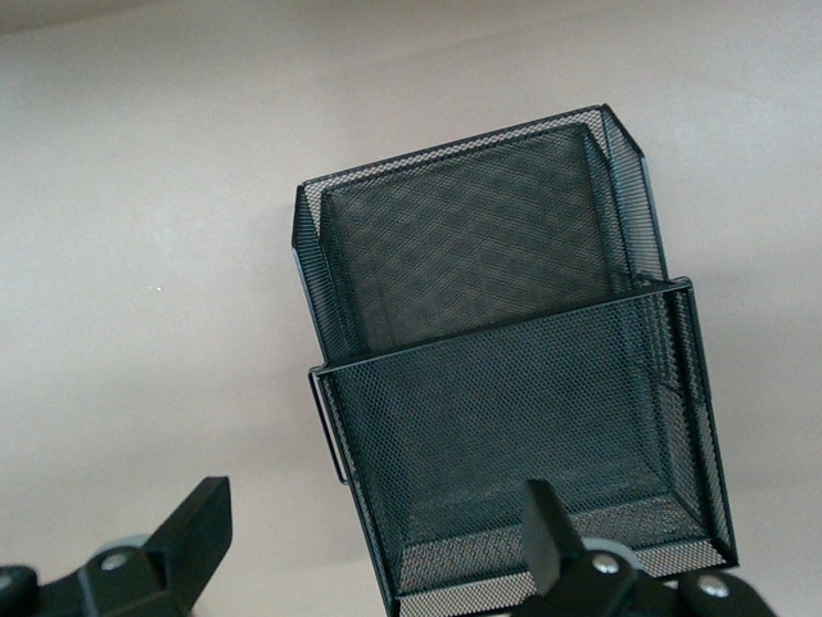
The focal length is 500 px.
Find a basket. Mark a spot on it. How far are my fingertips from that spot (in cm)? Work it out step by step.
Where the fingertips would meet: pixel (381, 491), depth ≈ 16.4 cm
Basket: pixel (543, 373), depth ≈ 47.0 cm
Ahead = object depth - fingertip depth = 47.0 - 16.4 = 30.6 cm
Right of the fingertips ≈ 13.3 cm
Down from the fingertips ≈ 0.0 cm
Straight-line distance = √(ahead² + right² + down²) = √(30.6² + 13.3² + 0.0²) = 33.4 cm
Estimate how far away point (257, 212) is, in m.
0.467
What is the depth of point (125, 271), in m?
0.483
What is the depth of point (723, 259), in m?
0.449
